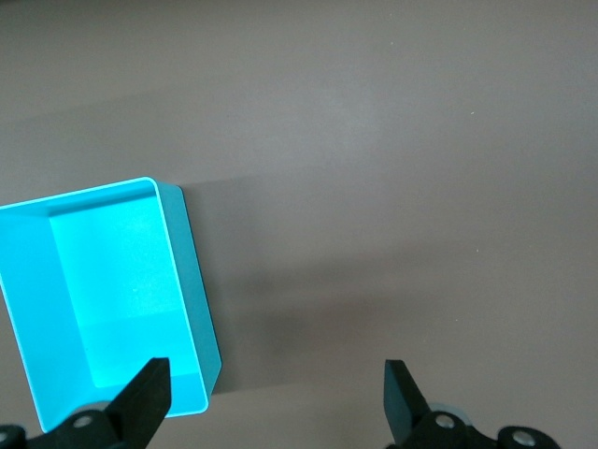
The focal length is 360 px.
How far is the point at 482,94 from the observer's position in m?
0.507

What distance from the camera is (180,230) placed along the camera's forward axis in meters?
0.504

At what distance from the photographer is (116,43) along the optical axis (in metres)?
0.525

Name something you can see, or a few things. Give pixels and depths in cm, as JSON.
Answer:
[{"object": "bin", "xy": [103, 291], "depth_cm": 57.1}]

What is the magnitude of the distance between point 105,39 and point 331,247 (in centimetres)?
45.1

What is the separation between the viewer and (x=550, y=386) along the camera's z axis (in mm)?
557

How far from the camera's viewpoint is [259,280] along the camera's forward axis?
1.835 feet

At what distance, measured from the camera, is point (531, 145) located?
1.681ft

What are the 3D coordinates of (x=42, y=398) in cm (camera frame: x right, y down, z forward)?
(-35.6, 23.4, 49.3)

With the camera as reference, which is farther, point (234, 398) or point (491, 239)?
point (234, 398)

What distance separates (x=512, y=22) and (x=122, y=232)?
63.8 centimetres

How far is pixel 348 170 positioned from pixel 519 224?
10.35 inches

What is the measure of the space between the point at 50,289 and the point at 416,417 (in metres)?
0.595

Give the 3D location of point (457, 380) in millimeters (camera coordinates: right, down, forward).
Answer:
(244, 238, 564)

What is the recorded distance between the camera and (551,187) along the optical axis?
1.700ft

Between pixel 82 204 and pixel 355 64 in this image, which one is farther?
pixel 82 204

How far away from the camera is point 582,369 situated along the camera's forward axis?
1.807ft
